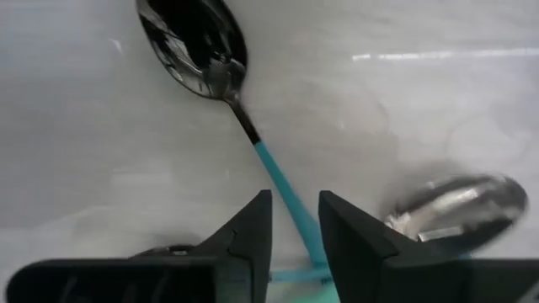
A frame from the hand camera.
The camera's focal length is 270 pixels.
What's the approach distance from the fingertips to the spoon at <278, 177>? Give it in inches. Spell it out.
=> one inch
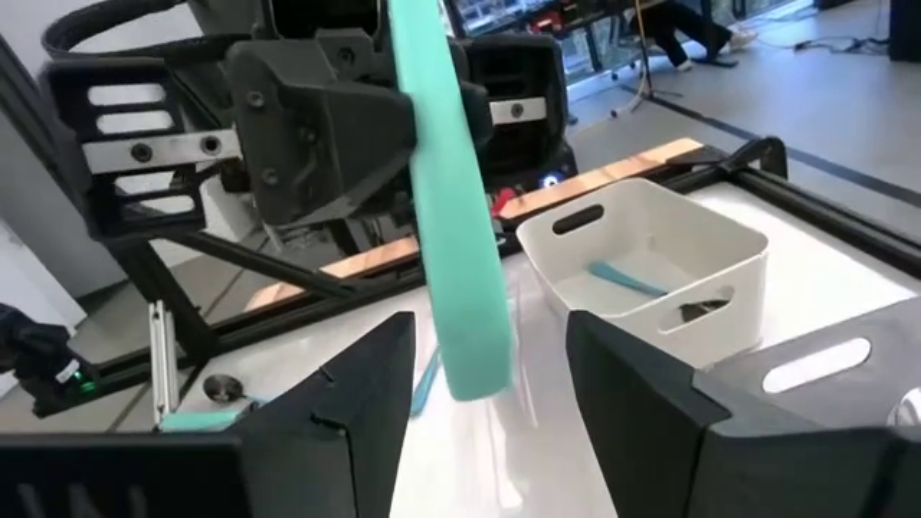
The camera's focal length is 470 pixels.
What's the approach distance from the fingertips to the white bin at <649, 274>? Give it in inches. Spell it out.
=> thirteen inches
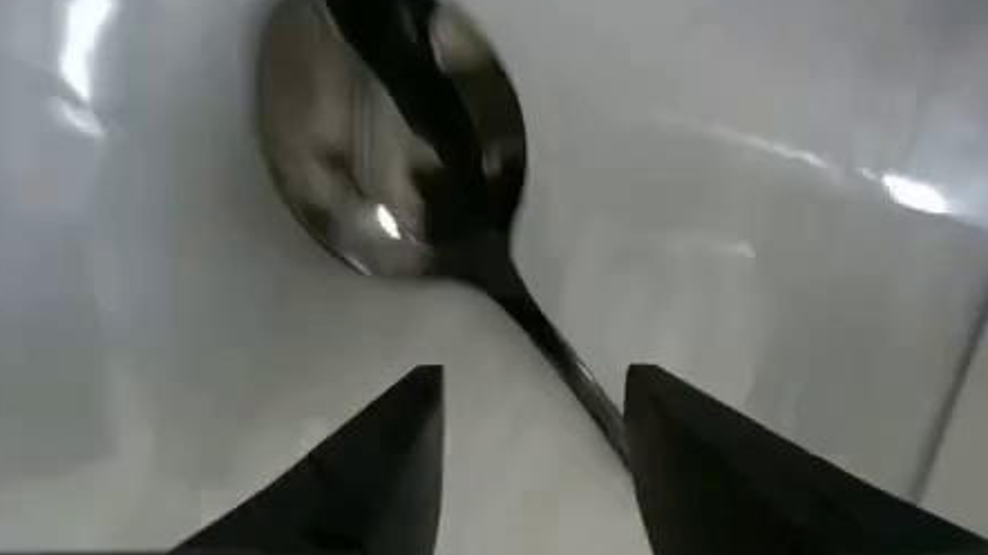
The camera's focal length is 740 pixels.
What's the approach distance from the fingertips to the black spoon at <410, 137>? Give it in inches. Spell it out.
=> one inch
